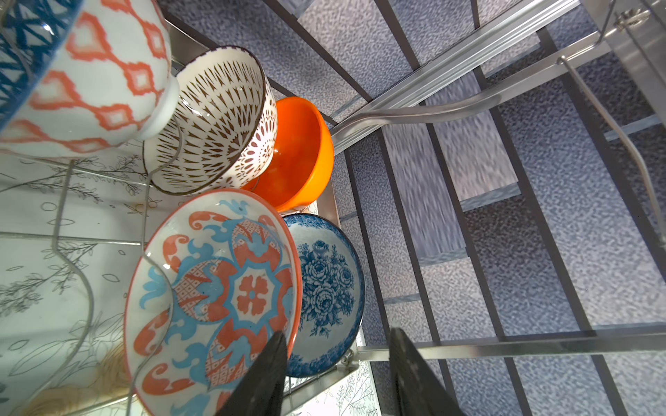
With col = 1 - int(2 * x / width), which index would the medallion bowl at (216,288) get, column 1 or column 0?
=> column 1
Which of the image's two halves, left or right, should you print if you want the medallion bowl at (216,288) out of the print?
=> right
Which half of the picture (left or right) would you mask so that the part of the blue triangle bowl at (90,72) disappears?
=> left
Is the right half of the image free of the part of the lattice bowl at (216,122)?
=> yes
